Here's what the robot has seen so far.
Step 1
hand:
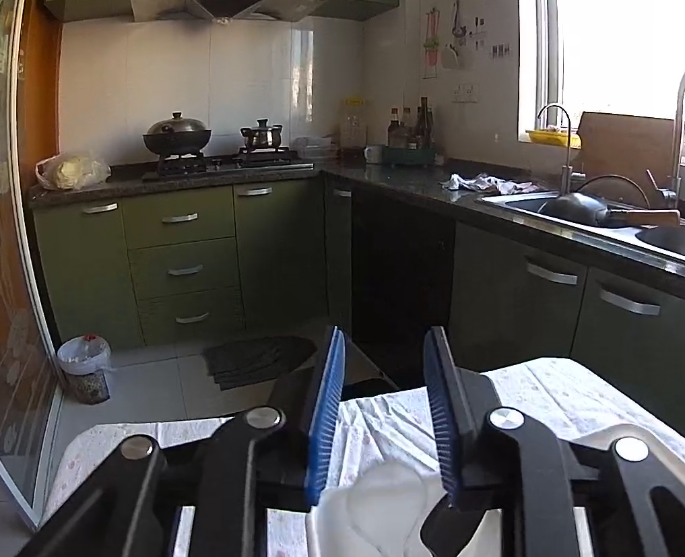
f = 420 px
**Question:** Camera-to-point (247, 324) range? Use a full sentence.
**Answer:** Along the camera's viewing axis, point (247, 324) is 1.86 metres out.

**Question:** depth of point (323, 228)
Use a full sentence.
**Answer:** The depth at point (323, 228) is 1.83 metres.

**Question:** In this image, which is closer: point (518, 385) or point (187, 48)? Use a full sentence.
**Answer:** Of the two, point (518, 385) and point (187, 48), the one nearest the camera is point (518, 385).

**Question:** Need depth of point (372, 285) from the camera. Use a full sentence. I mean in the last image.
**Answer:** Point (372, 285) appears at a camera distance of 1.49 metres.

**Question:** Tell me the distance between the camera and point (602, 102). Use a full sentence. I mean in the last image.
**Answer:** The depth at point (602, 102) is 1.15 metres.

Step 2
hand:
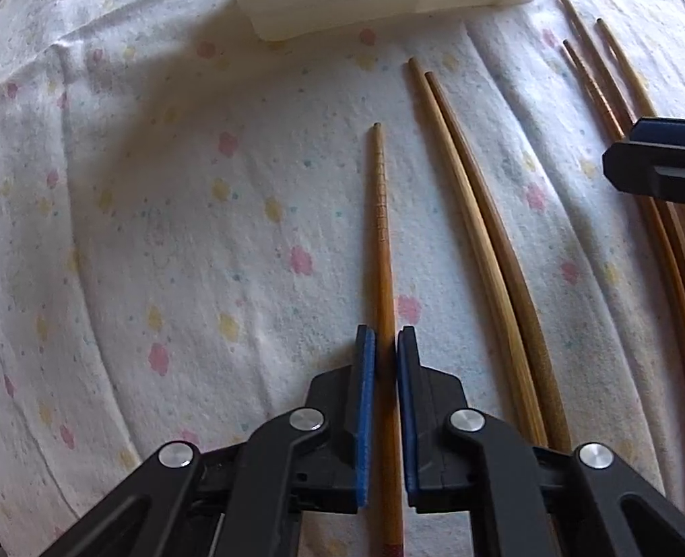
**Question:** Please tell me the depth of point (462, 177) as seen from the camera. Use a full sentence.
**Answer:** Point (462, 177) has a depth from the camera of 0.13 metres.

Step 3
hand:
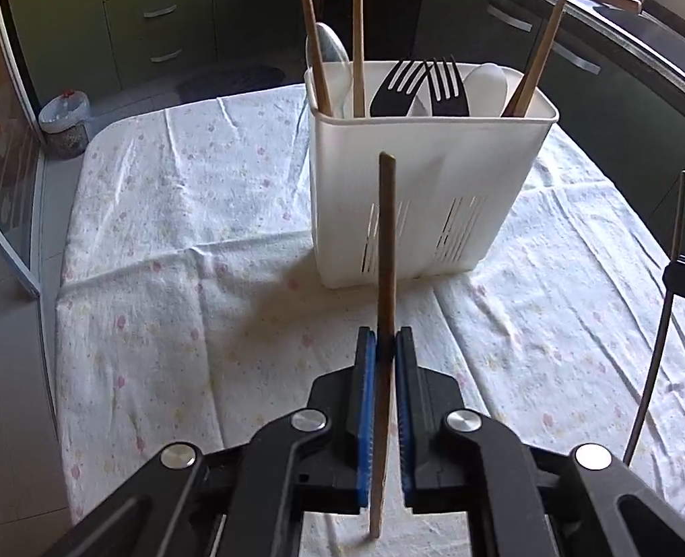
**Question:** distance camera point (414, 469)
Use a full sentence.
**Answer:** Relative to the camera, point (414, 469) sits at a depth of 0.07 metres.

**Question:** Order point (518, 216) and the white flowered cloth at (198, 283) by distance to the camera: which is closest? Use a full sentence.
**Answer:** Between the white flowered cloth at (198, 283) and point (518, 216), the nearer to the camera turns out to be the white flowered cloth at (198, 283).

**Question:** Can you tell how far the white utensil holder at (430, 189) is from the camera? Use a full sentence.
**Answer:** The camera's distance to the white utensil holder at (430, 189) comes out to 0.24 metres.

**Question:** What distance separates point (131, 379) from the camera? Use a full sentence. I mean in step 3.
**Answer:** The estimated depth of point (131, 379) from the camera is 0.27 metres.

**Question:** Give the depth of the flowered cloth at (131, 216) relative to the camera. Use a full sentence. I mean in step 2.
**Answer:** In camera coordinates, the flowered cloth at (131, 216) has a depth of 0.14 metres.

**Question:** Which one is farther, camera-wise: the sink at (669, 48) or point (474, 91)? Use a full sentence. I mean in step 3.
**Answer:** Between point (474, 91) and the sink at (669, 48), the one that lies farther from the camera is the sink at (669, 48).

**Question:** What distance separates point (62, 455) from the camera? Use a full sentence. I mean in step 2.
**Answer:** The camera sees point (62, 455) at a depth of 0.13 metres.

